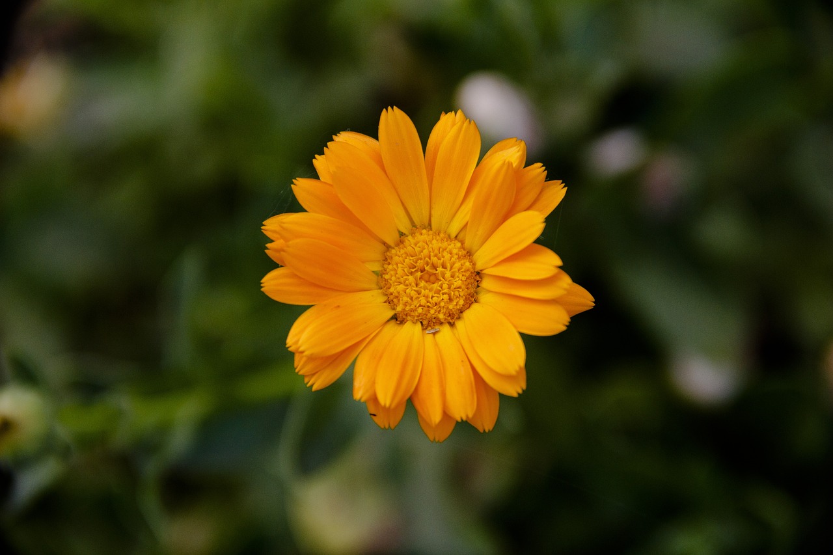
> How wide is the floral disc floret located at 429,278, for grasping purposes?
1.5cm.
> Check the length of the yellow petal located at 405,162.
1.7cm.
